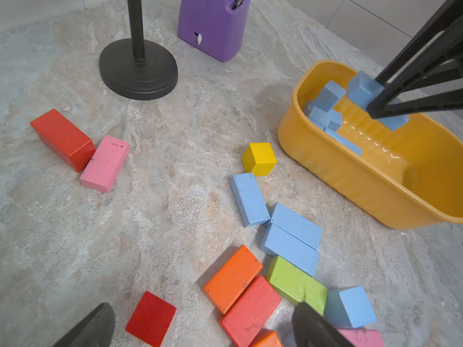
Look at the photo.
Input: Would the blue brick at pixel (253, 208) have a smaller row number than the orange brick at pixel (230, 281) in an image array where row 0 is the top?
Output: Yes.
Input: To move the yellow tray at pixel (410, 180) away from the middle of the image, do I slide it left or right?
Output: Right.
Input: For the longest reach from an image edge to the yellow tray at pixel (410, 180), should the arm enter from the left or right edge?
Output: Left.
